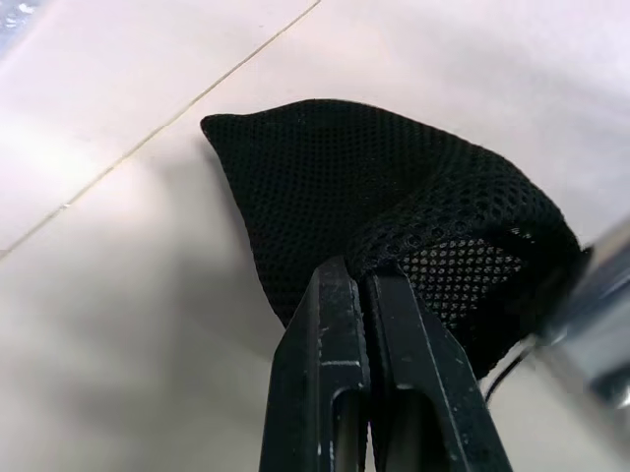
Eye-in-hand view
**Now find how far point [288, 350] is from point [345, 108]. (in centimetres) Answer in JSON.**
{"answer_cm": 12.9}

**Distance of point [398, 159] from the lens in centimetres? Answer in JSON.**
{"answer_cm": 13.5}

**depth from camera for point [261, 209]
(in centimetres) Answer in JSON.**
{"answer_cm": 15.5}

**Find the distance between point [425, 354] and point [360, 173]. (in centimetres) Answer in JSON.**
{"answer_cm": 9.2}

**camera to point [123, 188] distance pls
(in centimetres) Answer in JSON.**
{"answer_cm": 19.4}

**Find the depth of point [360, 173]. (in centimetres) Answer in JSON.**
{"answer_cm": 14.3}

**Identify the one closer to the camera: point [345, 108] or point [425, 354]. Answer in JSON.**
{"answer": "point [425, 354]"}

